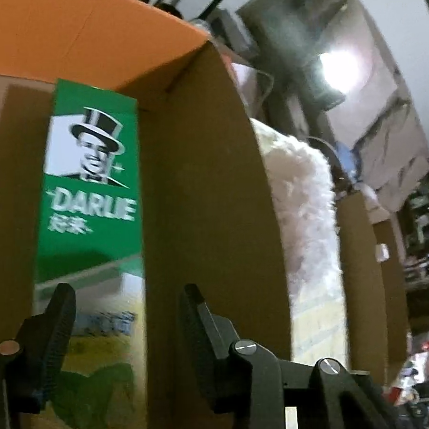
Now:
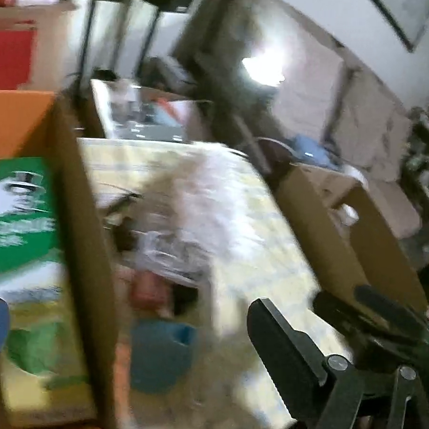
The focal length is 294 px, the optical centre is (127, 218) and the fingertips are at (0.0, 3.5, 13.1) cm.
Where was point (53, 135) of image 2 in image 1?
[188, 81]
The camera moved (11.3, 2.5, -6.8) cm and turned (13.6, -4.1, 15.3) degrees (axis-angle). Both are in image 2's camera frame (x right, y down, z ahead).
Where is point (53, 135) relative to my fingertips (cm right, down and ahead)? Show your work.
Match in image 1: (188, 81)
Lens distortion: large, but it mostly cancels out here
Corrected for the turn = (188, 81) rotated by (-13.6, 4.1, -15.3) degrees = (177, 144)
Parallax in x = 177 − 53 = 124 px
Pixels from centre = 177 − 127 = 50 px
Depth = (focal length × move right − pixels from centre × move ahead) / parallax = (294 × 11.3 − 50 × (-6.8)) / 124 = (3322.2 − (-340)) / 124 = 3662.2 / 124 = 29.5 cm
Right of the camera ≈ -7.8 cm
Down from the camera ≈ -8.8 cm
Offset = (right, down, depth) − fingertips = (-7.8, -8.8, 29.5) − (0.0, 3.5, 13.1) = (-7.8, -12.3, 16.4) cm
Would closing now pinch that exact spot? no
